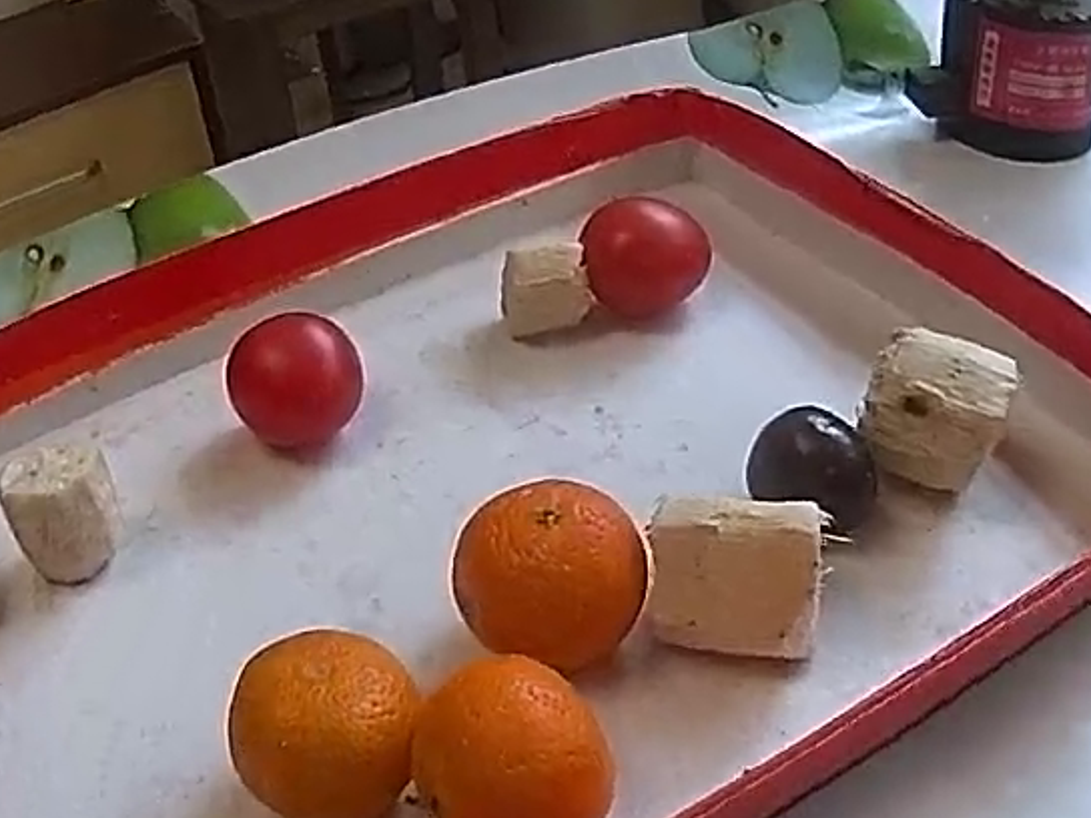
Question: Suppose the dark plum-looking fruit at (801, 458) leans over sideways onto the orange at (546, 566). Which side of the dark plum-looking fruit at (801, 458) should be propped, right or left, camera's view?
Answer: left

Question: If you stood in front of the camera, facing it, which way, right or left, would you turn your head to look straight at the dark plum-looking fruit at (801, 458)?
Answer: left

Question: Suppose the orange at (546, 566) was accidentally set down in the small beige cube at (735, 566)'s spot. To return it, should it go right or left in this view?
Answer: left

